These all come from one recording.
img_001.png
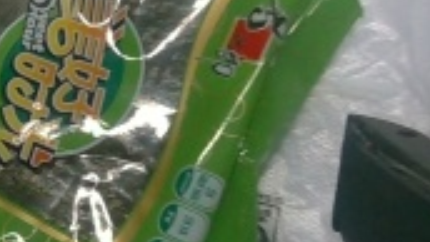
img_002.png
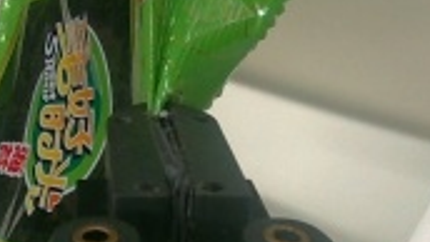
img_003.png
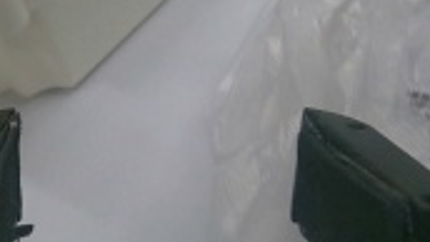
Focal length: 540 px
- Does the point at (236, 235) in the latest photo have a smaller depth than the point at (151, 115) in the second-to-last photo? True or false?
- false
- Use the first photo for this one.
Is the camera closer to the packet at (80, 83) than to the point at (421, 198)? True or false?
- false
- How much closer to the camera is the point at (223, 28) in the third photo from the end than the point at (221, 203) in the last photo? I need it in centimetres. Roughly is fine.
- 5 centimetres
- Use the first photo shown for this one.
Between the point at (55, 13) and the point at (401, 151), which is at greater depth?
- the point at (55, 13)
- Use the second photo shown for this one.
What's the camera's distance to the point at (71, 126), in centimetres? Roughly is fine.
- around 14 centimetres
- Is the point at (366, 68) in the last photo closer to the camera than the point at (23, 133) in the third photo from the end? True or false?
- false
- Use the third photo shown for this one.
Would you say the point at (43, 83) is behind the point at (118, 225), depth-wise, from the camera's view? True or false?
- true
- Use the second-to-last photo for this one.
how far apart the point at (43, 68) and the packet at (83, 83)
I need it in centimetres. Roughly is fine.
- around 3 centimetres
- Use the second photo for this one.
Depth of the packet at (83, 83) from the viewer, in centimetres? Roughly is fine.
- around 14 centimetres
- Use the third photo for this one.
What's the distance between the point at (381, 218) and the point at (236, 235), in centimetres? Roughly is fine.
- around 12 centimetres
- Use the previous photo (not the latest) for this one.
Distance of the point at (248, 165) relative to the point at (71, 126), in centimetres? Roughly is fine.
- around 10 centimetres
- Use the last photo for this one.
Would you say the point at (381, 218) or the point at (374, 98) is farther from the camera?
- the point at (374, 98)
